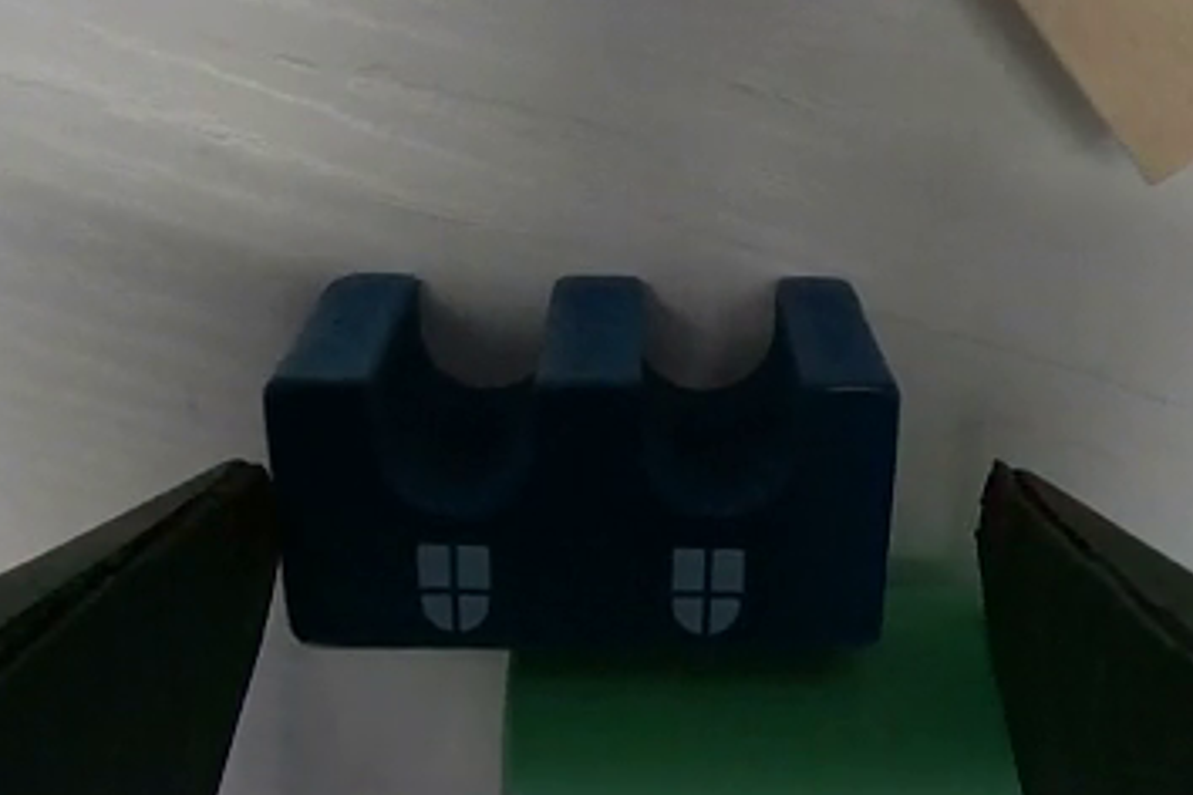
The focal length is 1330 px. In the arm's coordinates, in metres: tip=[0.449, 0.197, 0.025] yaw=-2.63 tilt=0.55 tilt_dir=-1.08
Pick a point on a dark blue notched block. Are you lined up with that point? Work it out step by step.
Dark blue notched block: at (594, 503)
Where the gripper would land: (625, 500)
Error right in the image ≈ -0.002 m
Error up in the image ≈ 0.011 m
Image right, in the arm's axes = (cos(yaw), sin(yaw)) = (cos(-2.63), sin(-2.63)) = (-0.872, -0.490)
Image up, in the arm's axes = (-sin(yaw), cos(yaw)) = (0.490, -0.872)
Move = error right · image right + error up · image up = -0.002 · (-0.872, -0.490) + 0.011 · (0.490, -0.872) = (0.007, -0.009) m
New position = tip + move = (0.449, 0.197) + (0.007, -0.009) = (0.456, 0.188) m
Distance to move = √(0.007² + (-0.009)²) = 0.011 m
Lined up (within 0.02 m)? 0.011 < 0.02, so yes
